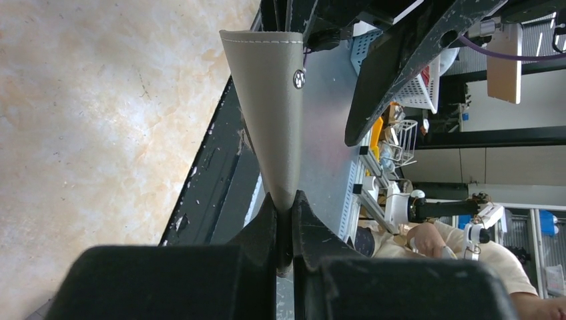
Q: Where along the depth axis is the surface at column 332, row 124, counting from the camera? (Unit: cm) Round it.
A: Approximately 71 cm.
Q: From where this photo was taken, how far away is the surface at column 391, row 141? (Unit: cm) Round it.
A: It's 336 cm away.
Q: Depth estimate for the surface at column 45, row 130, please. (Unit: cm) Round it.
A: The surface at column 45, row 130 sits about 24 cm away.
